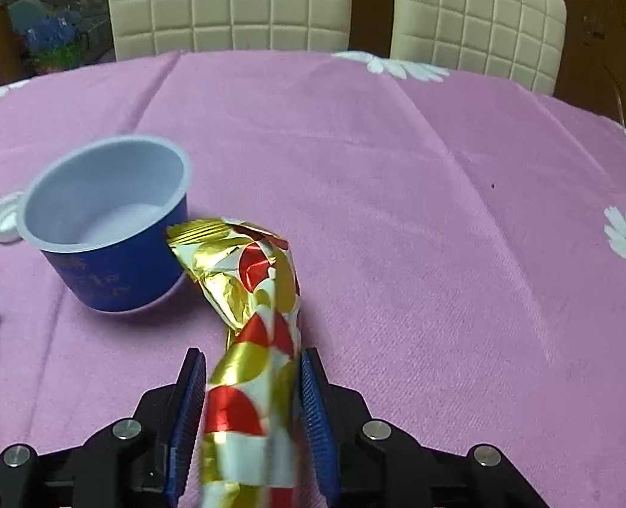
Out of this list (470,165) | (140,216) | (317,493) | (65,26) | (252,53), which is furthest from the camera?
(65,26)

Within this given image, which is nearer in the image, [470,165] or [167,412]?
[167,412]

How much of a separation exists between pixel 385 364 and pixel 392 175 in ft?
0.478

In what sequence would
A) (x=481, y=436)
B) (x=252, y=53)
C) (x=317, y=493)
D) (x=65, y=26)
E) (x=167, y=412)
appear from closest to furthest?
1. (x=167, y=412)
2. (x=317, y=493)
3. (x=481, y=436)
4. (x=252, y=53)
5. (x=65, y=26)

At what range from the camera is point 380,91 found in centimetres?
36.6

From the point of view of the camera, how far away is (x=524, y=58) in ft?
1.889

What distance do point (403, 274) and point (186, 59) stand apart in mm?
386

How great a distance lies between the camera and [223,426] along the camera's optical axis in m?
0.080

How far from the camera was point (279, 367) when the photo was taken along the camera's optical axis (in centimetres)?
9.8

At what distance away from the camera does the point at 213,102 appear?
0.312 metres

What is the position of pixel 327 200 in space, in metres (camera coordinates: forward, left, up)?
(0.229, -0.009, 0.033)

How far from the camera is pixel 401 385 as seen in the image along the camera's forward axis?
15.3cm

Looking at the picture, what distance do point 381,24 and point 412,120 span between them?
1625mm

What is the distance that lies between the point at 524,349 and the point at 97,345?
21.6 centimetres

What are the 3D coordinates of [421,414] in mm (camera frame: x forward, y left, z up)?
(144, -49, -67)

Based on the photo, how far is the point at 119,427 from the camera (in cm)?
6.8

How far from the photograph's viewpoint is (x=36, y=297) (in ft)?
0.512

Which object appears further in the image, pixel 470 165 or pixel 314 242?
pixel 470 165

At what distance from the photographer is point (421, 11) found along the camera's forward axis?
0.509 m

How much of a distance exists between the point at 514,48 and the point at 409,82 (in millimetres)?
383

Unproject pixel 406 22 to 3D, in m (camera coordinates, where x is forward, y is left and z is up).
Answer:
(0.524, -0.173, 0.387)

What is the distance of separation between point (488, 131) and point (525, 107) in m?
0.160

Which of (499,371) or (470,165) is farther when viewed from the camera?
(470,165)
